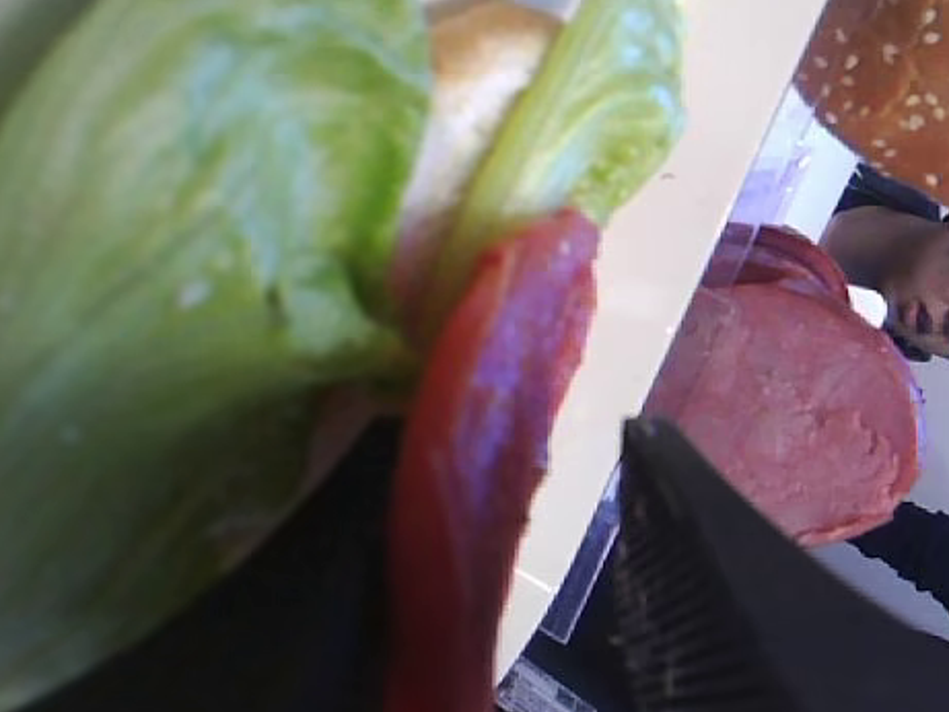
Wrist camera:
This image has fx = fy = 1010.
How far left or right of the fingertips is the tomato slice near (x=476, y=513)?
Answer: 0.005m to the left
